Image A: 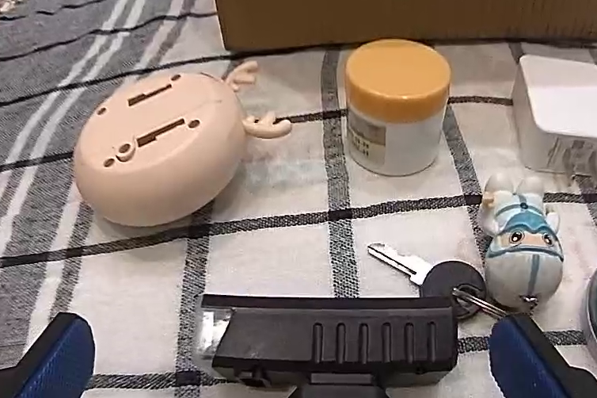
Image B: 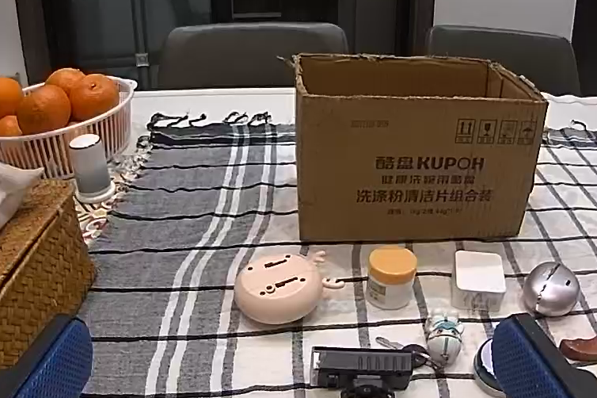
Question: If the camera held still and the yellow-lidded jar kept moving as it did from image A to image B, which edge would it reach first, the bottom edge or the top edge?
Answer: the bottom edge

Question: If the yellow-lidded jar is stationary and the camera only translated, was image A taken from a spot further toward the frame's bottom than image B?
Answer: yes

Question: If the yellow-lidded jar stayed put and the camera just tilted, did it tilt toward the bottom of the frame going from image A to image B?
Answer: no

